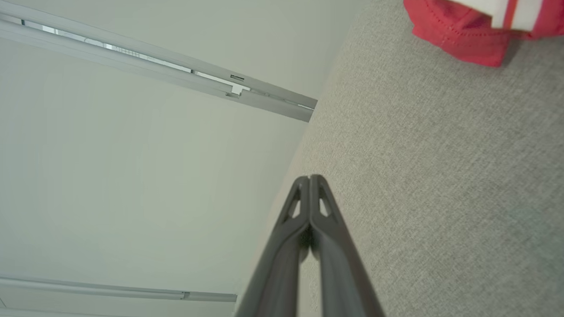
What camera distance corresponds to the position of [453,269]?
0.14m

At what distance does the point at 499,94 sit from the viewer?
0.438 feet

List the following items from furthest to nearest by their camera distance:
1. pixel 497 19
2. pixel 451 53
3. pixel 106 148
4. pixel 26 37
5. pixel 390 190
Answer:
pixel 106 148 > pixel 26 37 > pixel 390 190 > pixel 451 53 > pixel 497 19

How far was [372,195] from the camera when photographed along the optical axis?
0.22 meters

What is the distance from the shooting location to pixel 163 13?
55.3cm

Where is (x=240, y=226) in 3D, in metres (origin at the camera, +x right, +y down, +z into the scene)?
(-0.144, 0.235, 0.915)

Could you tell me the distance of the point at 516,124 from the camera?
12.2cm

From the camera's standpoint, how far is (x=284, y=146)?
2.579ft

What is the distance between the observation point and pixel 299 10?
585 mm

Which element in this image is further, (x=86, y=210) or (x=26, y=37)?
(x=86, y=210)

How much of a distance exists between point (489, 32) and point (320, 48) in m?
0.56

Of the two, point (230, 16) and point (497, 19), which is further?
point (230, 16)

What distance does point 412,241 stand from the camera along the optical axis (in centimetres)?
16.9

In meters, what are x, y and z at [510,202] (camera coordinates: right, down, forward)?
(0.112, 0.021, 0.118)

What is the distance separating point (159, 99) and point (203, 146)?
0.16 meters

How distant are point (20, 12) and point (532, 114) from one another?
0.78m

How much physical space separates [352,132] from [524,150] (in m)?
0.16

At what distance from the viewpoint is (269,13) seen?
58.2 centimetres

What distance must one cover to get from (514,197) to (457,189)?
0.03 m

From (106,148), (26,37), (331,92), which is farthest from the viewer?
(106,148)

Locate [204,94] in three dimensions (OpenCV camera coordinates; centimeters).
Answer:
(-19.1, -15.8, 66.2)

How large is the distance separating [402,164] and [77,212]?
2.991ft

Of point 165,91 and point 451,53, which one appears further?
point 165,91
